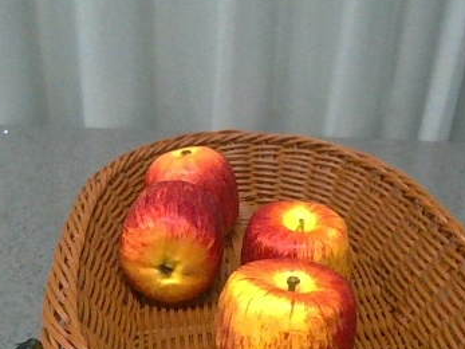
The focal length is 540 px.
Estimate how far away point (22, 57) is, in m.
0.65
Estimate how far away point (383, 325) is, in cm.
33.2
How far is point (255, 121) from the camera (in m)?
0.68
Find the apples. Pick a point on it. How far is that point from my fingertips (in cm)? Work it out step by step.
Where the fingertips would meet: pixel (260, 347), depth ≈ 10.2 cm
Apples: pixel (286, 326), depth ≈ 22.8 cm
Ahead = object depth - fingertip depth = 22.8 - 10.2 = 12.6 cm
Right of the fingertips ≈ 2.2 cm
Down from the fingertips ≈ 1.8 cm
Straight-line distance = √(ahead² + right² + down²) = √(12.6² + 2.2² + 1.8²) = 12.9 cm
